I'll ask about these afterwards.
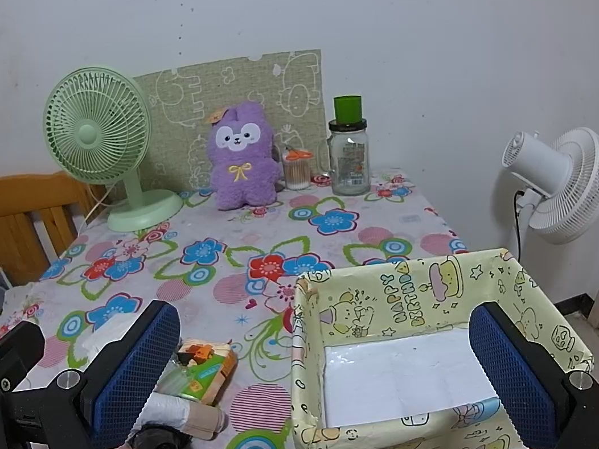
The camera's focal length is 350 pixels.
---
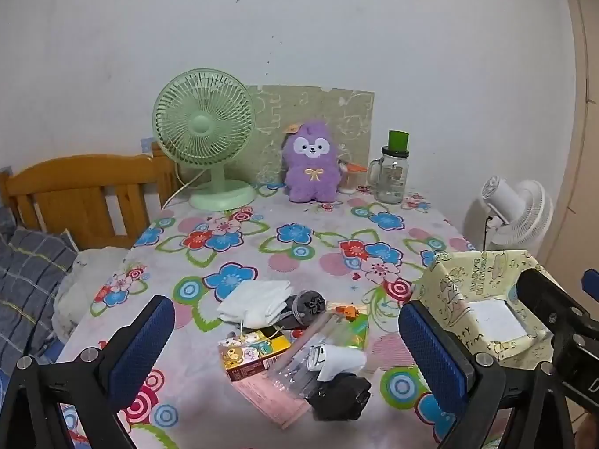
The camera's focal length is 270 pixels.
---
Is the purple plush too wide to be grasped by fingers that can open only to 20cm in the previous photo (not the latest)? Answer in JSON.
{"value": false}
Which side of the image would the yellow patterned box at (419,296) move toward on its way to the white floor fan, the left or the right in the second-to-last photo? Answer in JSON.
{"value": "right"}
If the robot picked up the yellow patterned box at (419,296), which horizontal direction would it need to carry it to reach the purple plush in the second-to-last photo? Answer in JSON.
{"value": "left"}
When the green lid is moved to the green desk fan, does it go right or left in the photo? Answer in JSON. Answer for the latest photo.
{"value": "left"}
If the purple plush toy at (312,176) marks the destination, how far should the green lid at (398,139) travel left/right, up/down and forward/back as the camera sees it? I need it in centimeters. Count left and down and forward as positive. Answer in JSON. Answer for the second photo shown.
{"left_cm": 21.0, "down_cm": 9.5, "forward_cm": 3.9}
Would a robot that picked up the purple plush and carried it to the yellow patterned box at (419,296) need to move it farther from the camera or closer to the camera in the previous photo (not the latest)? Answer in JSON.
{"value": "closer"}
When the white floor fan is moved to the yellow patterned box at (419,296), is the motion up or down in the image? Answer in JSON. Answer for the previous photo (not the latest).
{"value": "down"}
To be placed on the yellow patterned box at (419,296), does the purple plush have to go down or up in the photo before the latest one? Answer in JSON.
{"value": "down"}
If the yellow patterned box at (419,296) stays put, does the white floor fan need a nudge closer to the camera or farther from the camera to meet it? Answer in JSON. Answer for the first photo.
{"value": "closer"}
